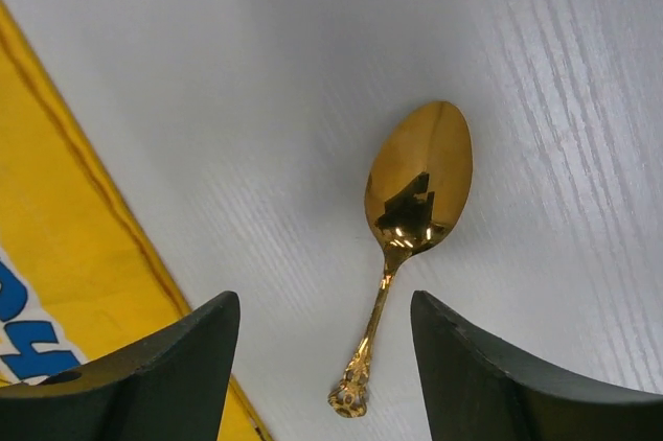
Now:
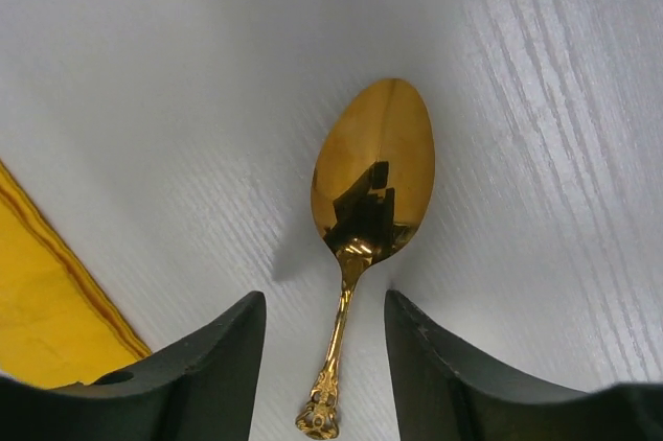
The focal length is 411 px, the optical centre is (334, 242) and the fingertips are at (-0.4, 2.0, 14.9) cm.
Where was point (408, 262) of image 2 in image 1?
[442, 255]
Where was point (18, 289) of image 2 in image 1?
[92, 266]
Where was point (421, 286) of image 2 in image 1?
[453, 277]
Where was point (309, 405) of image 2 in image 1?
[341, 383]
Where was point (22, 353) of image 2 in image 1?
[87, 324]
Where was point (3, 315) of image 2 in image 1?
[76, 288]
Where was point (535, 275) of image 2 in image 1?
[552, 273]
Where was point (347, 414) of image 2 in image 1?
[375, 393]
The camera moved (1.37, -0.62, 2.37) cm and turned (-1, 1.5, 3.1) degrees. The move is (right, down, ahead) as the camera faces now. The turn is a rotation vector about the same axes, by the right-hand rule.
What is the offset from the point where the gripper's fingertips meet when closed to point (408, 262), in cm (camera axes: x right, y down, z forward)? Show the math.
Match in image 1: (442, 255)
Lens distortion: small
With the camera's turn undone = (442, 255) rotated by (1, -1.5, -3.1) degrees = (431, 242)
Disparity in x = 431 - 408 = 23 px
Pixels from centre = 431 - 334 = 97 px
Depth = (focal length * move right - pixels from centre * move ahead) / disparity = (411 * 1.37 - 97 * 2.37) / 23 = (563.07 - 229.89) / 23 = 333.18 / 23 = 14.5 cm
Right of the camera = (x - centre x) * depth / focal length = (408 - 334) * 14.5 / 411 = 2.6 cm
Down from the camera = (y - centre y) * depth / focal length = (262 - 242) * 14.5 / 411 = 0.7 cm
From the fingertips = (right, down, depth) - fingertips = (2.6, 0.7, 14.5) - (-0.4, 2.0, 14.9) = (3.0, -1.3, -0.4) cm
If I closed now, would that point be between the fingertips? maybe
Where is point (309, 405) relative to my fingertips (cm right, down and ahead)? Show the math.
Match in image 1: (341, 383)
Lens distortion: small
With the camera's turn undone = (341, 383) rotated by (1, -1.5, -3.1) degrees = (338, 375)
Disparity in y = 375 - 405 = -30 px
Pixels from centre = 375 - 242 = 133 px
Depth = (focal length * move down - pixels from centre * move ahead) / disparity = (411 * (-0.62) - 133 * 2.37) / (-30) = (-254.82 - 315.21) / (-30) = -570.03 / (-30) = 19.0 cm
Right of the camera = (x - centre x) * depth / focal length = (309 - 334) * 19.0 / 411 = -1.2 cm
Down from the camera = (y - centre y) * depth / focal length = (405 - 242) * 19.0 / 411 = 7.5 cm
From the fingertips = (right, down, depth) - fingertips = (-1.2, 7.5, 19.0) - (-0.4, 2.0, 14.9) = (-0.8, 5.5, 4.1) cm
If I closed now, would that point be between the fingertips? no
